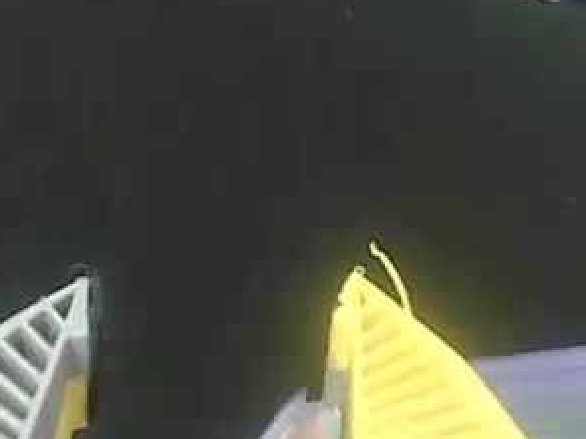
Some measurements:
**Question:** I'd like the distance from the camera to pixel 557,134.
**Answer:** 478 mm

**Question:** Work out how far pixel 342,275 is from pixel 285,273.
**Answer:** 27 mm

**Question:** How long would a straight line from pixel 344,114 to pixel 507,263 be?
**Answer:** 104 mm

